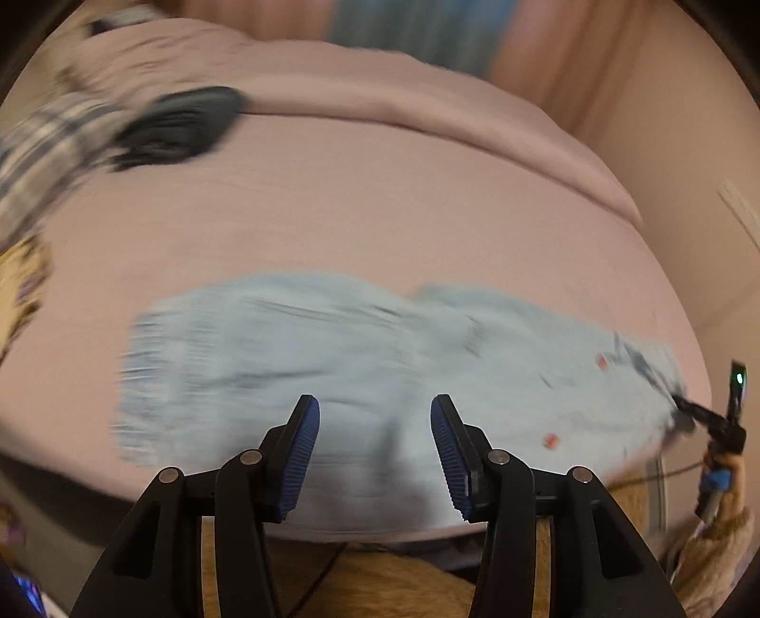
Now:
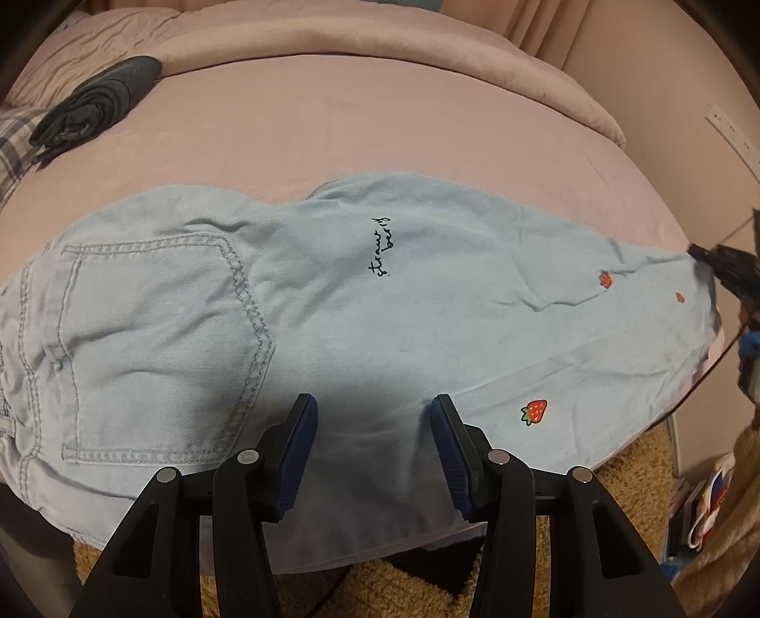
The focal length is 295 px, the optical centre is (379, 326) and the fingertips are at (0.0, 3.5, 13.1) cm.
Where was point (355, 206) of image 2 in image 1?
[459, 308]
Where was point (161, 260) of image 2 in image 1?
[344, 328]
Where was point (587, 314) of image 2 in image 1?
[586, 386]
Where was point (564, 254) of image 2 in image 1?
[575, 346]
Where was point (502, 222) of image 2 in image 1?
[537, 322]
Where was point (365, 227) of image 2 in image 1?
[462, 323]
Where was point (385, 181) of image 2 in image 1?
[473, 292]
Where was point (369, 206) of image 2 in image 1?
[464, 308]
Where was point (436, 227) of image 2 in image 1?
[504, 327]
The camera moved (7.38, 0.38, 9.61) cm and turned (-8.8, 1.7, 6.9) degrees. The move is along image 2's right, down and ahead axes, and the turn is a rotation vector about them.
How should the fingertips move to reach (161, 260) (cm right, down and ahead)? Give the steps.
In image 1: (344, 328)
Lens distortion: too large to triangulate
Depth ~ 11.5 cm
Right of the camera ~ -10.9 cm
Down from the camera ~ -3.3 cm
Offset = (right, down, depth) - fingertips = (-10.9, -3.3, 11.5) - (0.0, 3.5, 13.1) = (-10.9, -6.8, -1.6) cm
Between the fingers? no
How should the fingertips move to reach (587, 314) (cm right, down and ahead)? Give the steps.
In image 1: (586, 386)
Lens distortion: too large to triangulate
Depth ~ 16.9 cm
Right of the camera ~ 14.6 cm
Down from the camera ~ -0.8 cm
Offset = (right, down, depth) - fingertips = (14.6, -0.8, 16.9) - (0.0, 3.5, 13.1) = (14.6, -4.3, 3.8) cm
Between the fingers? no
